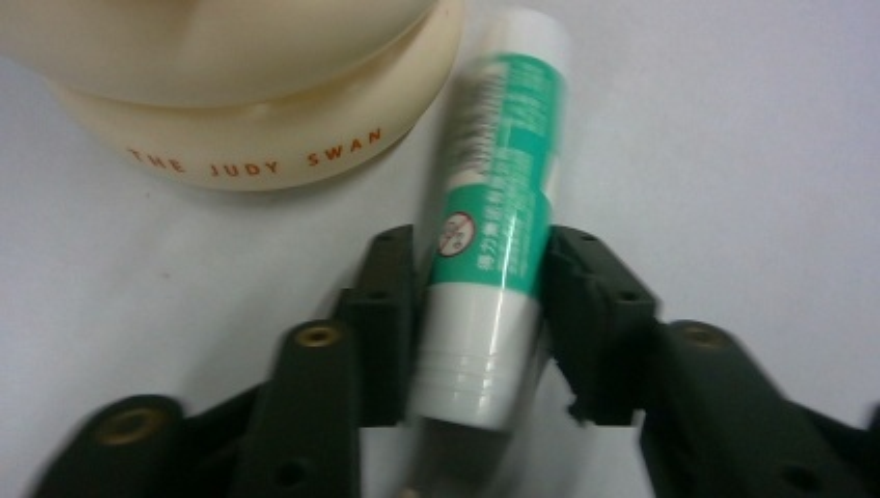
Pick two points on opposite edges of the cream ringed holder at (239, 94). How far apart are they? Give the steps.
True size ≈ 7.8 cm
Edge pixels: (61, 95), (434, 95)
Size in the image = 434 - 61 = 373 px
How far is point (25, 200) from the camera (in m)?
0.11
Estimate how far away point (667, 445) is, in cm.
6.4
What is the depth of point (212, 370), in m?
0.10
